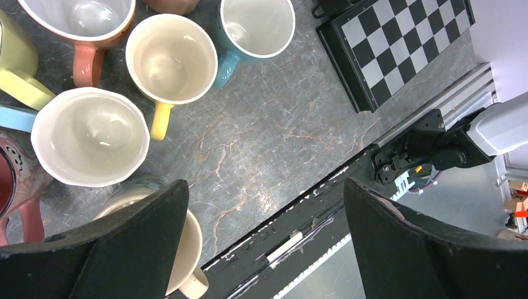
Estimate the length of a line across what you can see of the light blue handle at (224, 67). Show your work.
Real size ≈ 4.0 cm
Edges: (214, 87), (232, 53)
Apparent size = √((232 - 214)² + (87 - 53)²) = 38 px
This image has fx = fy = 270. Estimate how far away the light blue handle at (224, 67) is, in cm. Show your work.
Depth = focal length · real size / apparent size = 270 · 4.0 / 38 = 28.4 cm
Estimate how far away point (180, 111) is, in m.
0.350
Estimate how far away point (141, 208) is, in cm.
9.9
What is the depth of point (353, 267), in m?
0.505
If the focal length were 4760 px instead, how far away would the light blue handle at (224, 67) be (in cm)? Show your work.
Depth = focal length · real size / apparent size = 4760 · 4.0 / 38 = 501.1 cm
